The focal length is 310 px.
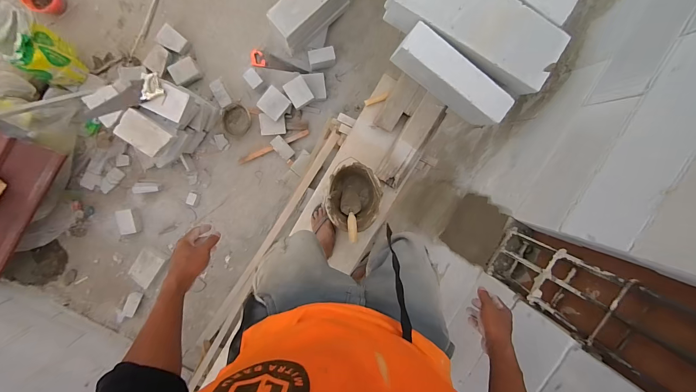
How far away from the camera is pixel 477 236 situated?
1.225 metres

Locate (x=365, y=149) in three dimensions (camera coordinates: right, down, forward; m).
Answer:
(0.074, -0.198, 1.322)

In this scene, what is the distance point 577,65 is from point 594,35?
153mm

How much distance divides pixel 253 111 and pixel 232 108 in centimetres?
16.7

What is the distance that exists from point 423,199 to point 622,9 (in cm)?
117.1

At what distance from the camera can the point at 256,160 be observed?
8.996ft

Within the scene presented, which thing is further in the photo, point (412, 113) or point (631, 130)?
point (412, 113)

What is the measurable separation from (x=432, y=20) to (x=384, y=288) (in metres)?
0.869

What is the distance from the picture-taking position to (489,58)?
3.467ft

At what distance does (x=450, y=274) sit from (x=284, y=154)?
74.37 inches

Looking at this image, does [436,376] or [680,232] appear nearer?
[436,376]

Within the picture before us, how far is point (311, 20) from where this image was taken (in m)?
2.267

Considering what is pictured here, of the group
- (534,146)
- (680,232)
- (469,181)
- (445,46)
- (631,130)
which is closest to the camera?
(680,232)

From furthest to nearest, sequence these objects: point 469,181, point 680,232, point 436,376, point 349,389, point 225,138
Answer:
point 225,138 > point 469,181 > point 680,232 > point 436,376 > point 349,389

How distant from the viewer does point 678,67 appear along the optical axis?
2.591 ft

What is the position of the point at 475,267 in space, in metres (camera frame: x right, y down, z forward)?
(0.467, 0.261, 1.126)

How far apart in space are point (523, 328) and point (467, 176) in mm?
888

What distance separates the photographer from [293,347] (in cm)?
30.5

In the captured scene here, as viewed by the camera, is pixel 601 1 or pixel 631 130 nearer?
pixel 631 130

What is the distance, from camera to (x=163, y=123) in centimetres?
214.1

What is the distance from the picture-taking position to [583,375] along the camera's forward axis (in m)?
0.615

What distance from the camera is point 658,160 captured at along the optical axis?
723 millimetres

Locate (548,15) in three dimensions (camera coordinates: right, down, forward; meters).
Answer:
(0.655, -0.590, 1.007)
